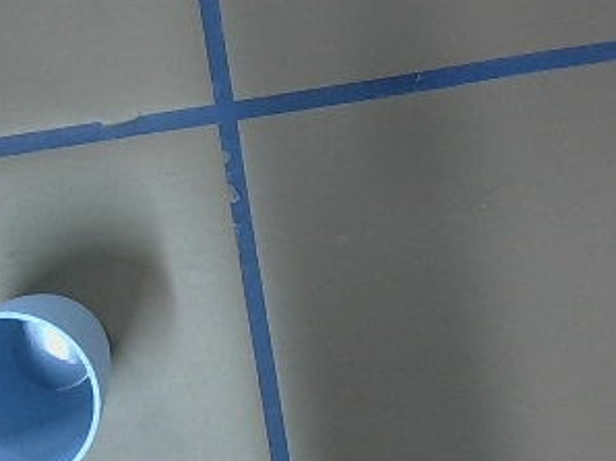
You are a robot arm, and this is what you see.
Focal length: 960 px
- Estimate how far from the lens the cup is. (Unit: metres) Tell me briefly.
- Depth: 0.482 m.
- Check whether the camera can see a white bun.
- No
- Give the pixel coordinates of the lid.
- I can't spot any lid.
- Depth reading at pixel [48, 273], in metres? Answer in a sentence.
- The depth is 0.497 m.
